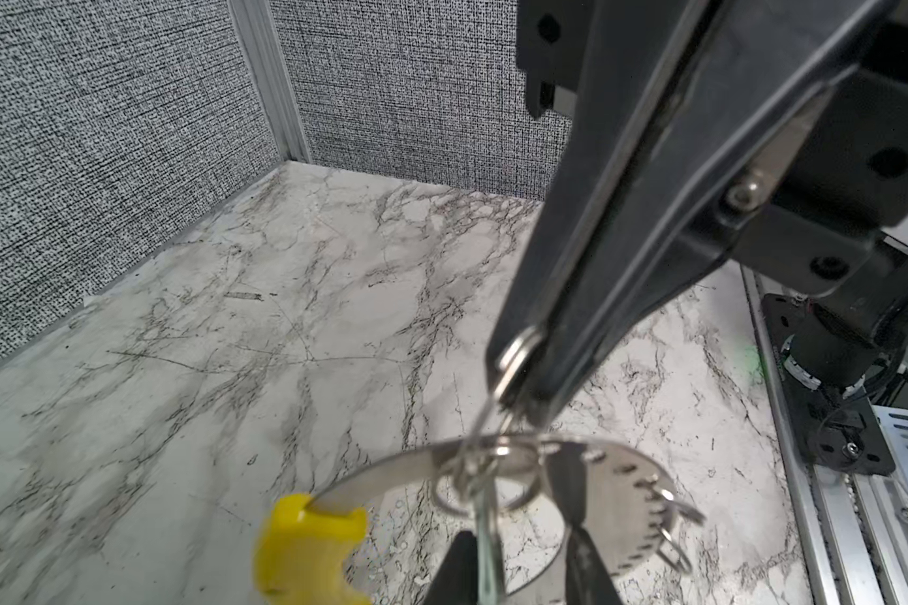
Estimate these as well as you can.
1. If the pale key near <491, 578> tows the yellow sleeve near <308, 558> behind it, which way is the pair heading in the image, right or left?
right
2. A point further along the ray from the yellow sleeve near <308, 558> past the pale key near <491, 578> lies on which side of the pale key near <491, 578>, right or left?
right
